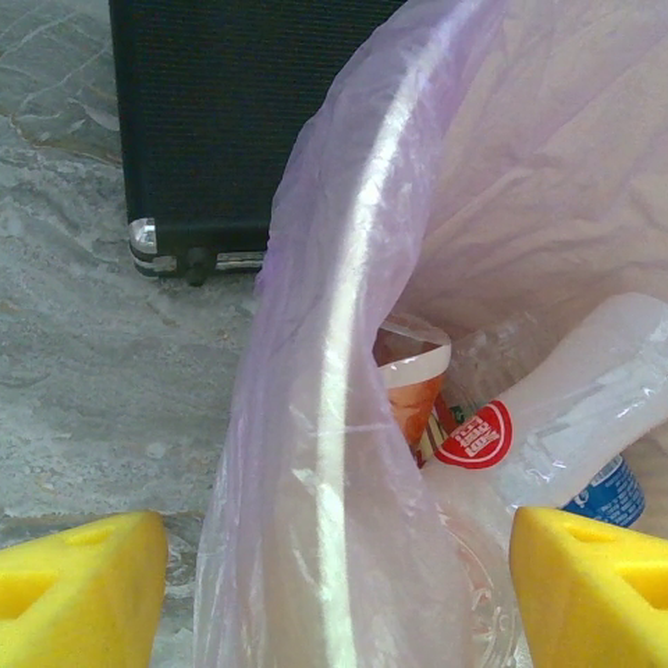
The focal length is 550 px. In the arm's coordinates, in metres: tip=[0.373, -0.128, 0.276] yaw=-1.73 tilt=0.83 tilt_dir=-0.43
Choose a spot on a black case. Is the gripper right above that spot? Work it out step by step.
Black case: at (220, 77)
Where the gripper would land: (218, 533)
Error right in the image ≈ -0.022 m
Error up in the image ≈ 0.274 m
Image right, in the arm's axes = (cos(yaw), sin(yaw)) = (cos(-1.73), sin(-1.73)) = (-0.159, -0.987)
Image up, in the arm's axes = (-sin(yaw), cos(yaw)) = (0.987, -0.159)
Move = error right × image right + error up × image up = -0.022 × (-0.159, -0.987) + 0.274 × (0.987, -0.159) = (0.274, -0.022) m
New position = tip + move = (0.373, -0.128) + (0.274, -0.022) = (0.647, -0.150) m
Length of the move = √(0.274² + (-0.022)²) = 0.275 m
Lined up (within 0.02 m)? 0.275 ≥ 0.02, so no
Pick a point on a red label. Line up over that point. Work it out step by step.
Red label: at (480, 441)
Where the gripper would land: (218, 533)
Error right in the image ≈ 0.094 m
Error up in the image ≈ 0.035 m
Image right, in the arm's axes = (cos(yaw), sin(yaw)) = (cos(-1.73), sin(-1.73)) = (-0.159, -0.987)
Image up, in the arm's axes = (-sin(yaw), cos(yaw)) = (0.987, -0.159)
Move = error right × image right + error up × image up = 0.094 × (-0.159, -0.987) + 0.035 × (0.987, -0.159) = (0.020, -0.098) m
New position = tip + move = (0.373, -0.128) + (0.020, -0.098) = (0.393, -0.226) m
Length of the move = √(0.020² + (-0.098)²) = 0.100 m
Already lined up (within 0.02 m)? 0.100 ≥ 0.02, so no
